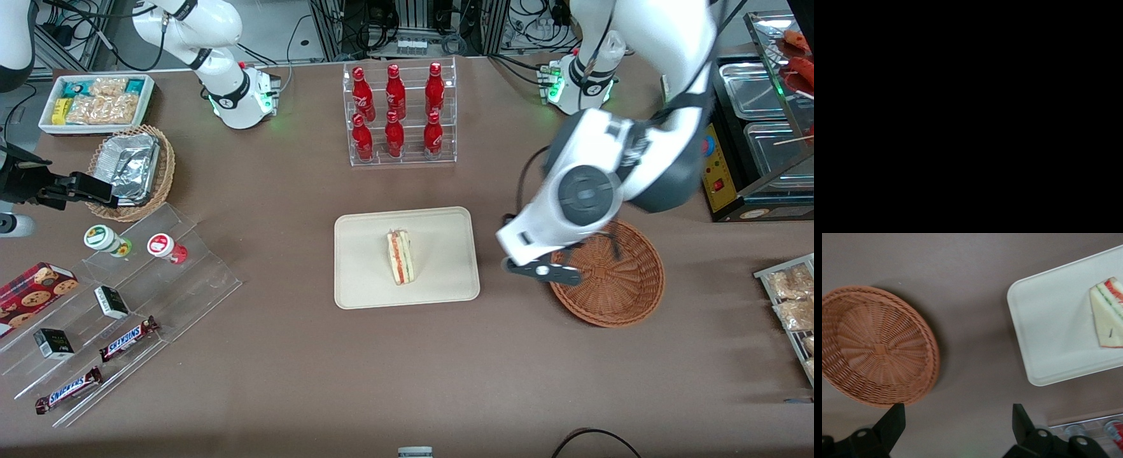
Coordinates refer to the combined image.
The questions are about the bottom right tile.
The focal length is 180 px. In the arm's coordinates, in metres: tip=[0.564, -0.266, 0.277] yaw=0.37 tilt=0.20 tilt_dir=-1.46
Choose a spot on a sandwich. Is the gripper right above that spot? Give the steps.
Sandwich: pixel (1110, 313)
Going straight down, the gripper lands at: (973, 328)
Gap right in the picture ≈ 0.269 m
Gap up in the picture ≈ 0.041 m
Picture right, in the arm's axes = (cos(yaw), sin(yaw)) = (cos(0.37), sin(0.37)) = (0.932, 0.362)
Picture up, in the arm's axes = (-sin(yaw), cos(yaw)) = (-0.362, 0.932)
Move = gap right × picture right + gap up × picture up = 0.269 × (0.932, 0.362) + 0.041 × (-0.362, 0.932) = (0.236, 0.136) m
Target = tip + move = (0.564, -0.266) + (0.236, 0.136) = (0.800, -0.130) m
Distance to move = √(0.236² + 0.136²) = 0.272 m
Lined up (within 0.02 m)? 0.272 ≥ 0.02, so no
